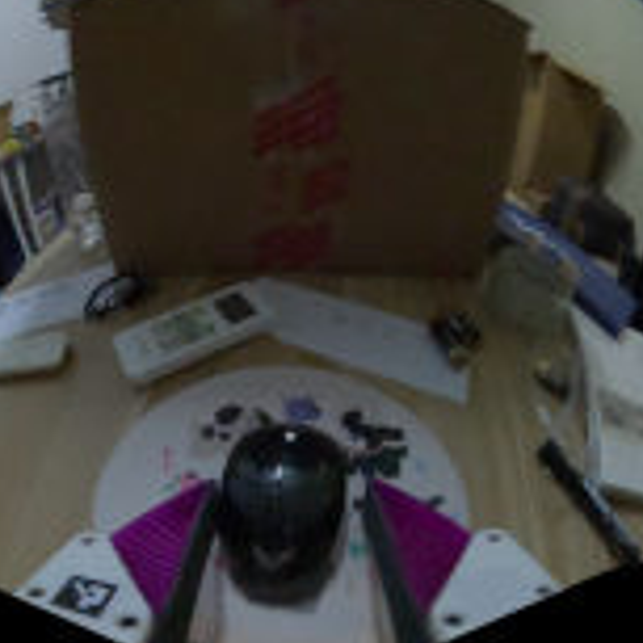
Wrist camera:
shallower of pixel column 317, row 392 and pixel column 195, row 208: Pixel column 317, row 392.
depth reading for pixel column 451, row 86: 25.4 cm.
pixel column 52, row 254 camera distance: 42.1 cm.
pixel column 380, row 279 camera distance: 38.4 cm.
range to pixel column 6, row 556: 12.7 cm.
pixel column 451, row 86 / pixel column 380, row 279 distance: 21.3 cm.
pixel column 451, row 380 z distance from camera: 28.2 cm.
